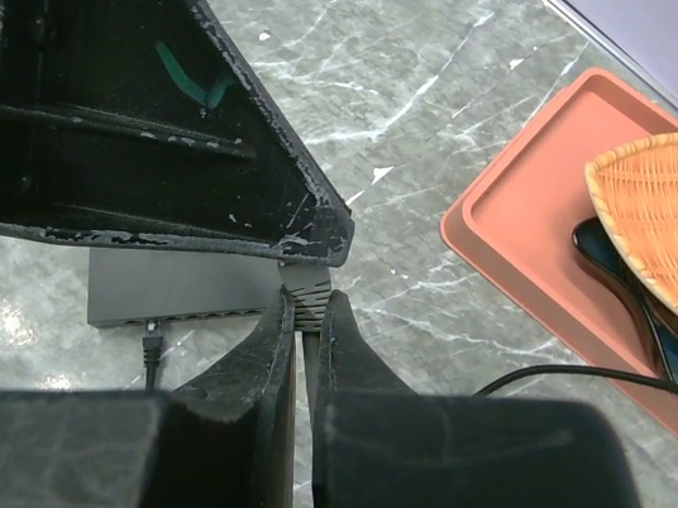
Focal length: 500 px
* **estimated depth of pixel (414,89) (m):** 0.474
* **pixel (135,125) depth estimate (m):** 0.102
* **range to pixel (191,108) (m):** 0.104
* **pixel (521,432) depth from viewpoint (m):** 0.033
* **pixel (604,262) depth value (m):** 0.380
